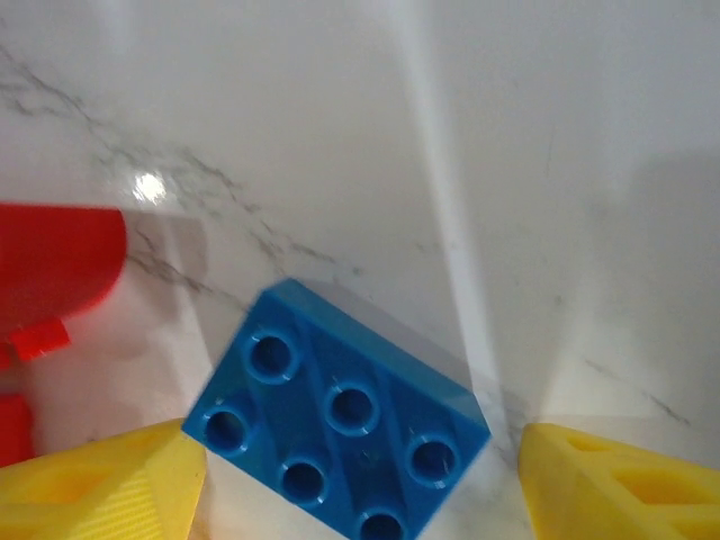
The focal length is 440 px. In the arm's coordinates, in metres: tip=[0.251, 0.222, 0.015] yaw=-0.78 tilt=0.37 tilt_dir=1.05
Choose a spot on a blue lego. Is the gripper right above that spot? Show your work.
Blue lego: at (363, 435)
Going straight down, the gripper lands at: (362, 444)
Error right in the picture ≈ 0.002 m
Error up in the picture ≈ 0.009 m
Picture right, in the arm's axes = (cos(yaw), sin(yaw)) = (cos(-0.78), sin(-0.78)) = (0.711, -0.703)
Picture up, in the arm's axes = (-sin(yaw), cos(yaw)) = (0.703, 0.711)
Move = error right × picture right + error up × picture up = 0.002 × (0.711, -0.703) + 0.009 × (0.703, 0.711) = (0.008, 0.005) m
Target = tip + move = (0.251, 0.222) + (0.008, 0.005) = (0.259, 0.227) m
Length of the move = √(0.008² + 0.005²) = 0.009 m
Lined up (within 0.02 m)? 0.009 < 0.02, so yes
